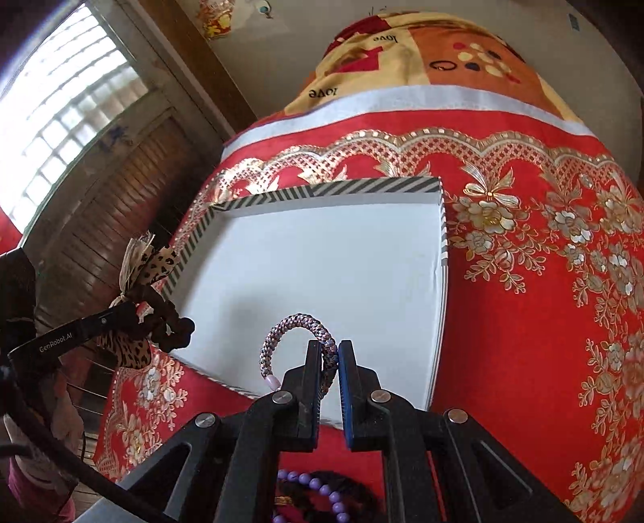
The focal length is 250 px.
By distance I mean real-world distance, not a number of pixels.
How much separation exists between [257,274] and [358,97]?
0.304 meters

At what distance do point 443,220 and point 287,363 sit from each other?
0.183 meters

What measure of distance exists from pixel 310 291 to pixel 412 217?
12.9 centimetres

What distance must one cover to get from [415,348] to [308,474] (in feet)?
0.415

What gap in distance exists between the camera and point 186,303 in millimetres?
305

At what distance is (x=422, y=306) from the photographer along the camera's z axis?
19.0 cm

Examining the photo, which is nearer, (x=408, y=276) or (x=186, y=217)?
(x=408, y=276)

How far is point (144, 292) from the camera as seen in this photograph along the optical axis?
0.642ft

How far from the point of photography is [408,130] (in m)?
0.265

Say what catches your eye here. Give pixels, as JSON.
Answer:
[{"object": "braided lilac bracelet", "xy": [281, 329]}]

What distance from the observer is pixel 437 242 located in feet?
0.693

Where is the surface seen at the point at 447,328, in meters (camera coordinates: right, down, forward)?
(0.097, 0.033, 0.176)

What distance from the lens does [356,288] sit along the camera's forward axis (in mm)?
221

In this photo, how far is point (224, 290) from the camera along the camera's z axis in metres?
0.287

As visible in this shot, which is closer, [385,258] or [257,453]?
[257,453]

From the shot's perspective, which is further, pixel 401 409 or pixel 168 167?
pixel 168 167

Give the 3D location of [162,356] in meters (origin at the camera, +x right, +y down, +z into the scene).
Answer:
(-0.223, 0.098, 0.281)

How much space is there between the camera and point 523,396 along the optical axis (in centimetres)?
12.4
